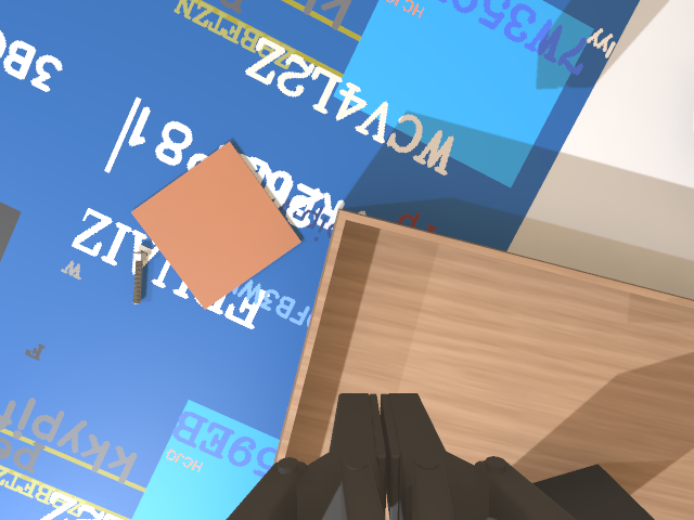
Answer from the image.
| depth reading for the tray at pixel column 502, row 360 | 11 in. |
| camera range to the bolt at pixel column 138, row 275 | 10 in. |
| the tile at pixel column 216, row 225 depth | 10 in. |
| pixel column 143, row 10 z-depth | 10 in. |
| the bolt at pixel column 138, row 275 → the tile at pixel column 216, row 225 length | 2 in. |
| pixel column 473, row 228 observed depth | 11 in. |
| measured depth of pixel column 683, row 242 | 11 in. |
